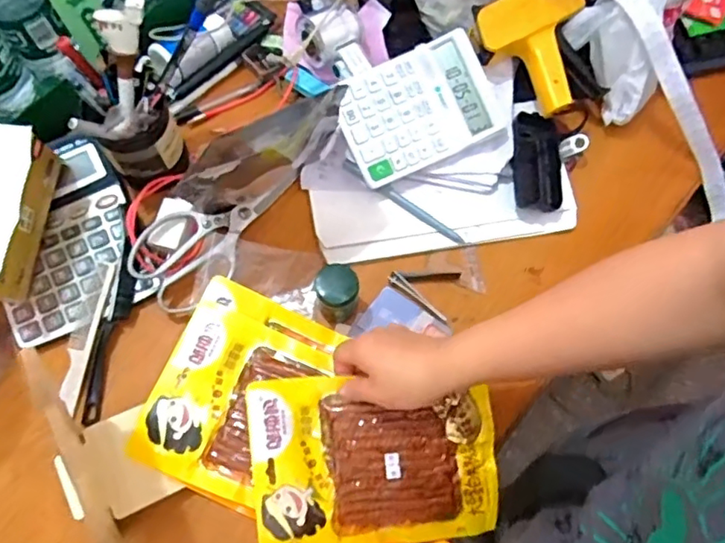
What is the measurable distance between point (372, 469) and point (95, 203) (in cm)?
39.7

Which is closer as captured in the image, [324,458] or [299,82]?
[324,458]

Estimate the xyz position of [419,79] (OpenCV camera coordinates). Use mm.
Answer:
(60, -204, 622)

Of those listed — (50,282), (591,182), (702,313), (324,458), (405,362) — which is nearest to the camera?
(702,313)

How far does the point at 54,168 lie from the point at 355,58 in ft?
1.106

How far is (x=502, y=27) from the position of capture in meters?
0.618

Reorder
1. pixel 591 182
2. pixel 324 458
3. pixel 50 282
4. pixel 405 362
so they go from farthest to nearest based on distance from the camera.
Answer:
pixel 591 182 > pixel 50 282 > pixel 324 458 > pixel 405 362

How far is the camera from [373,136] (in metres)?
0.611

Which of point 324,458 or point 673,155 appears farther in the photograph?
point 673,155

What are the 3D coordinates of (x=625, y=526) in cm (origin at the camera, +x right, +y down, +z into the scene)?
(14.5, 14.2, 32.1)

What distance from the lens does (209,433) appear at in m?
0.525

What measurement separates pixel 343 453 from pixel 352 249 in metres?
0.211

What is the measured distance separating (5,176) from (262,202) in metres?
0.240

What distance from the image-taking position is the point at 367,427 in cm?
51.4

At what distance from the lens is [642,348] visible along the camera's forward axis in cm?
39.0

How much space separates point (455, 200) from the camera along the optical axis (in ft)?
2.076

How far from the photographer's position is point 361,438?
513 mm

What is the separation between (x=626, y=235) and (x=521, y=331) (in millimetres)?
307

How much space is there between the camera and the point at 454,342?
437 millimetres

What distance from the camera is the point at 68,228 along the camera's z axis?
0.593 m

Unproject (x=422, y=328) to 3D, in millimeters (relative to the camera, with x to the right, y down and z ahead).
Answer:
(60, 58, 580)

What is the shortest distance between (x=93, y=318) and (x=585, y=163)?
55.0 centimetres

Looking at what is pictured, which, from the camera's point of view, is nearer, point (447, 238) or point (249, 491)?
point (249, 491)
